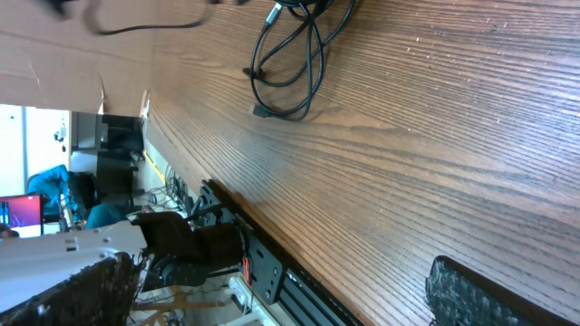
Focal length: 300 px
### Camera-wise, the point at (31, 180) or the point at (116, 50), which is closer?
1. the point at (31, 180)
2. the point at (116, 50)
2.

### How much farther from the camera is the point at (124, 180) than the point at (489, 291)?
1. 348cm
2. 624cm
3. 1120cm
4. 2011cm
1.

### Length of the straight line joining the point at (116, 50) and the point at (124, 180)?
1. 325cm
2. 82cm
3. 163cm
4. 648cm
1.

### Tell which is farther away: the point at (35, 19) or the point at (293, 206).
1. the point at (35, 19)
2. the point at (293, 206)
1.

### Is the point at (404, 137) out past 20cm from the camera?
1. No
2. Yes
2.

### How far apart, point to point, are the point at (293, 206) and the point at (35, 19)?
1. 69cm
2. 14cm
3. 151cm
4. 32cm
1.

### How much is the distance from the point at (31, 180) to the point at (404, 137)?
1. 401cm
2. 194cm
1.

